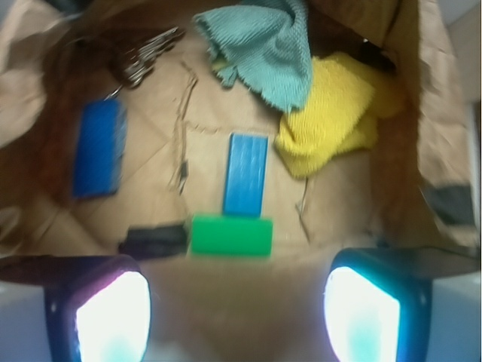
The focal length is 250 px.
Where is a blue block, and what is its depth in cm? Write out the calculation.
Position in the image: (246, 173)
Edge pixels: (241, 215), (250, 134)
Size in the image = √((250 − 241)² + (215 − 134)²) = 81 px
Physical size ≈ 6.2 cm
Depth = focal length × physical size ÷ size in the image = 250 × 6.2 ÷ 81 = 19.1 cm
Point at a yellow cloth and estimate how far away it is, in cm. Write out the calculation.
Position in the image: (327, 113)
Edge pixels: (308, 177), (367, 65)
Size in the image = √((367 − 308)² + (177 − 65)²) = 127 px
Physical size ≈ 8.8 cm
Depth = focal length × physical size ÷ size in the image = 250 × 8.8 ÷ 127 = 17.3 cm
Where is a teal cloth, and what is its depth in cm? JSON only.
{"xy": [263, 45], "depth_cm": 17.5}
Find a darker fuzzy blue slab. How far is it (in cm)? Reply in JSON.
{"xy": [99, 148], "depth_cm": 18.0}
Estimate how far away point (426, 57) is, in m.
0.101
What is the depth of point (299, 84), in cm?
16.8
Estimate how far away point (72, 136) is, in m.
0.186
